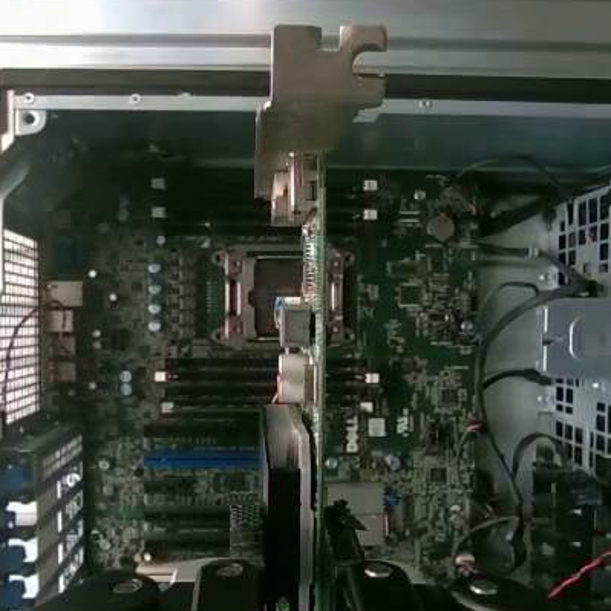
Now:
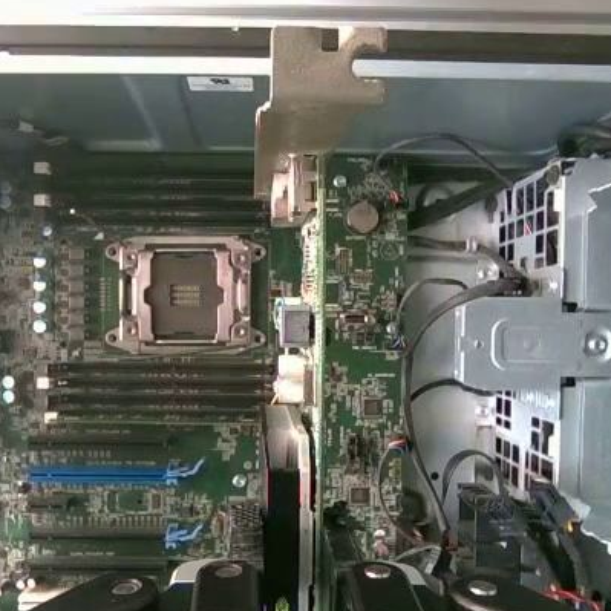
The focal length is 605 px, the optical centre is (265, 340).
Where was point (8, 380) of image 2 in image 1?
[125, 374]
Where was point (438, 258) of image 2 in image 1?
[505, 262]
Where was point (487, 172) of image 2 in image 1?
[551, 186]
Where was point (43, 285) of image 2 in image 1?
[158, 288]
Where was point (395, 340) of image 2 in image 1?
[472, 336]
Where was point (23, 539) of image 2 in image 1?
[137, 518]
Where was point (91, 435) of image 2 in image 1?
[197, 424]
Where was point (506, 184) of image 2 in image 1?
[566, 198]
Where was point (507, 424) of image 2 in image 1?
[569, 410]
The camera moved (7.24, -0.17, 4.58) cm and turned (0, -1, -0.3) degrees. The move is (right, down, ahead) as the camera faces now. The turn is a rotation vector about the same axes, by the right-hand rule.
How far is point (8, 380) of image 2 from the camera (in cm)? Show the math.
Same point in image 1: (125, 374)
Lens distortion: small
Without the rotation = (125, 374) rotated by (0, 1, 0.3) degrees = (136, 373)
Shift in x = 136 - 8 = 128 px
Pixels from centre = 136 - 265 = -129 px
Depth = (focal length × move right - pixels from centre × move ahead) / shift = (605 × 7.24 - (-129) × 4.58) / 128 = (4380.2 - (-590.82)) / 128 = 4971.02 / 128 = 38.8 cm
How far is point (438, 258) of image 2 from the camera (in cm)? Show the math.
Same point in image 1: (505, 262)
Lens distortion: small
Without the rotation = (505, 262) rotated by (0, 1, 0.3) degrees = (518, 263)
Shift in x = 518 - 438 = 80 px
Pixels from centre = 518 - 265 = 253 px
Depth = (focal length × move right - pixels from centre × move ahead) / shift = (605 × 7.24 - 253 × 4.58) / 80 = (4380.2 - 1158.74) / 80 = 3221.46 / 80 = 40.3 cm
